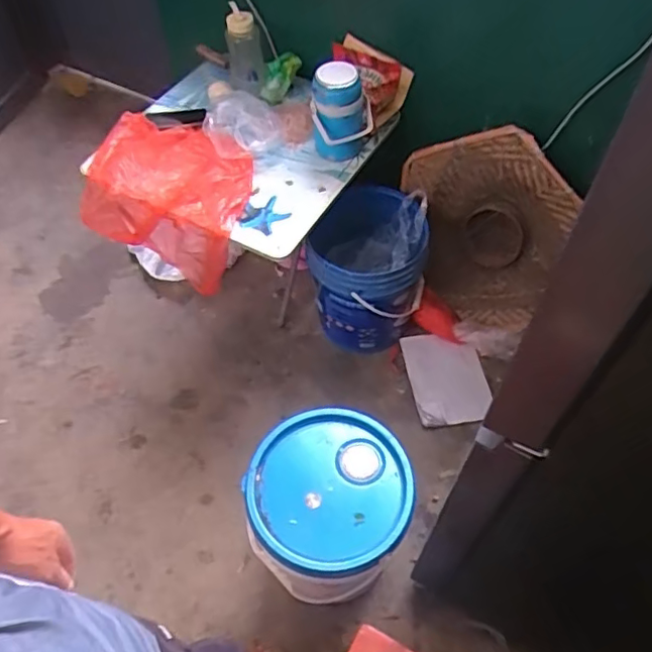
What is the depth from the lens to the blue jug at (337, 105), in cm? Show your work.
Opposite edges: (333, 60), (346, 161)
Actual size across the view ≈ 25.6 cm
Size in the image = √((346 − 333)² + (161 − 60)²) = 102 px
Focal length ≈ 590 px
Distance from the camera = focal length × actual size / size in the image = 590 × 25.6 / 102 = 148.1 cm
